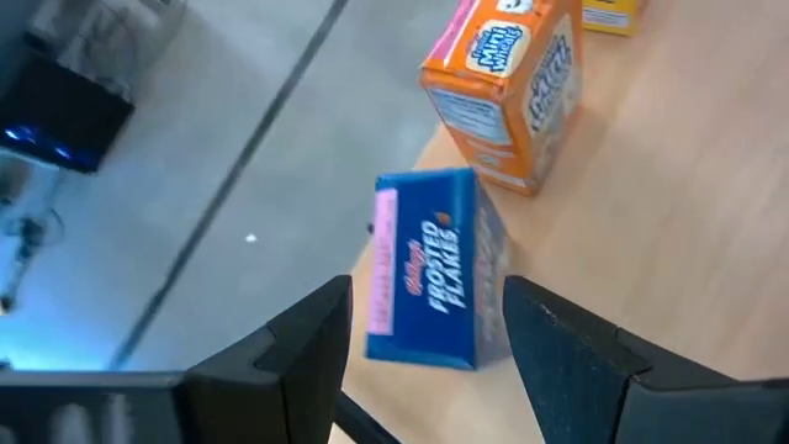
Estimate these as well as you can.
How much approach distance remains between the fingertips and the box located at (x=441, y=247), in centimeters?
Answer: 3.4 centimeters more.
